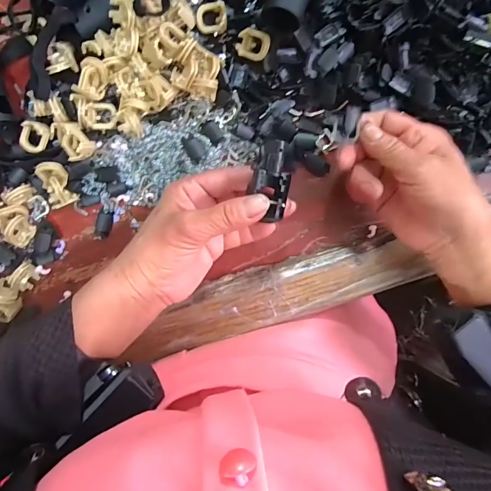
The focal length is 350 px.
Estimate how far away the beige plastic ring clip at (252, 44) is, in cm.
29.0
